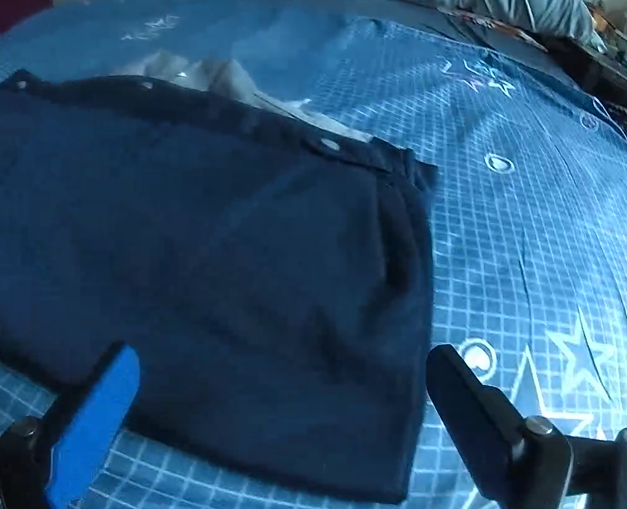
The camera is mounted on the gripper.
Nearer to camera: pixel (592, 317), or pixel (355, 96)?
1. pixel (592, 317)
2. pixel (355, 96)
1.
camera to pixel (351, 201) distance pls
1. 13.0 centimeters
2. 6.3 centimeters
3. 26.8 centimeters
3.
Compare pixel (500, 232) with pixel (26, 399): which one is closer to the camera?
1. pixel (500, 232)
2. pixel (26, 399)
2.
